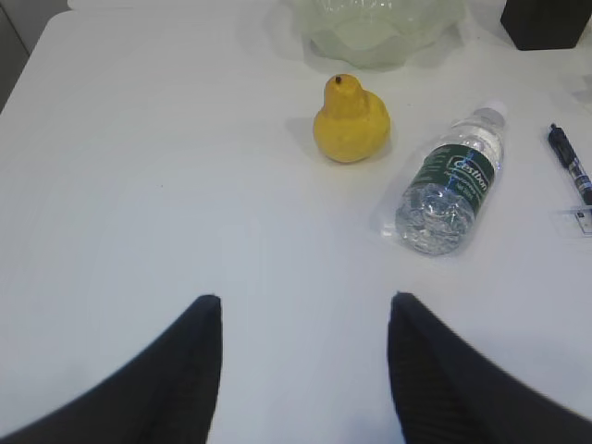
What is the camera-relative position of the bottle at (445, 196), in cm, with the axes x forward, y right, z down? (36.1, 11.8, -0.8)
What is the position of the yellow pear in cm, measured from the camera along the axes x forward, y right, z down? (41.9, 5.2, -7.8)
